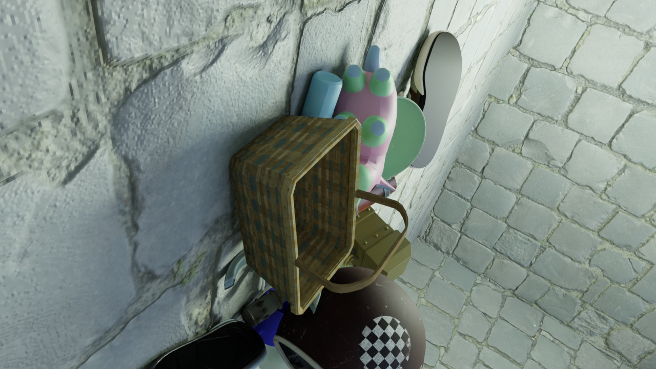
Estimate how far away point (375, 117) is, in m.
0.64
